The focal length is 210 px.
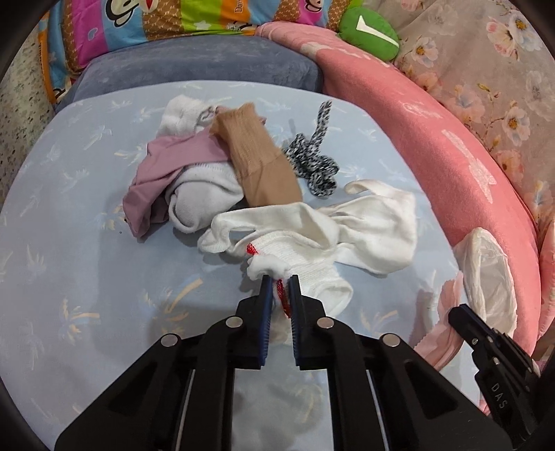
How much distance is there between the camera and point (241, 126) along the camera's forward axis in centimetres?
13.8

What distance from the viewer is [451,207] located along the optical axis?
354 mm

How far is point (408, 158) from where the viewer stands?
0.411 meters

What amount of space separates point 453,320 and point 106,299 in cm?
27.2

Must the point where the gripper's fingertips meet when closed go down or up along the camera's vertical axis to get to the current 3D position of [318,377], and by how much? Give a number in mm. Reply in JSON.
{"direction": "down", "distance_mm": 74}

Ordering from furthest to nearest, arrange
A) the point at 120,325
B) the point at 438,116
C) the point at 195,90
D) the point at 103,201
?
the point at 438,116 → the point at 195,90 → the point at 103,201 → the point at 120,325

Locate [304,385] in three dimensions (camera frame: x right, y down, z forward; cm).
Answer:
(1.5, 11.3, 12.1)

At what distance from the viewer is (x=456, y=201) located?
339 mm

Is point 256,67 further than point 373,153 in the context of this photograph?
Yes

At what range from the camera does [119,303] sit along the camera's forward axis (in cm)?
11.5

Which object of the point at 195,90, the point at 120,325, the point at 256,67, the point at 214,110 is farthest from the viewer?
the point at 256,67

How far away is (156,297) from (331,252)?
13.1 centimetres

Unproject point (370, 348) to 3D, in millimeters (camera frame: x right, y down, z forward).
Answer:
(34, 47, 68)

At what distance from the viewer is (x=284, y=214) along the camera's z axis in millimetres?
138

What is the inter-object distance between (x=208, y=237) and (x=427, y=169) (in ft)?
1.510

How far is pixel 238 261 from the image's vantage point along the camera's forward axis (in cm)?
15.7

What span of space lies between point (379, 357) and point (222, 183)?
13.6 cm

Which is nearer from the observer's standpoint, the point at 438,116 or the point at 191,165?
the point at 191,165

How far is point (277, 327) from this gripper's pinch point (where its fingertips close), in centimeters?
3.3

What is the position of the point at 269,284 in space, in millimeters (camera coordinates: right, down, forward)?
(-7, 30, 108)

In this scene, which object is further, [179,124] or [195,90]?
[195,90]

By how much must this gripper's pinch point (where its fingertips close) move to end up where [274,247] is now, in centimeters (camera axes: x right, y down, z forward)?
(-0.4, -2.2, 0.4)

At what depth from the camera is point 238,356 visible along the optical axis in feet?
0.209

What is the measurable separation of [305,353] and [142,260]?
5.32 inches

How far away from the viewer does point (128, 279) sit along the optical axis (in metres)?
0.125

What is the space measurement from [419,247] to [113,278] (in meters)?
0.305

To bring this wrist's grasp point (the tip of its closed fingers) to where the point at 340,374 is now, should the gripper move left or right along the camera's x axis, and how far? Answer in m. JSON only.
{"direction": "right", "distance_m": 0.018}
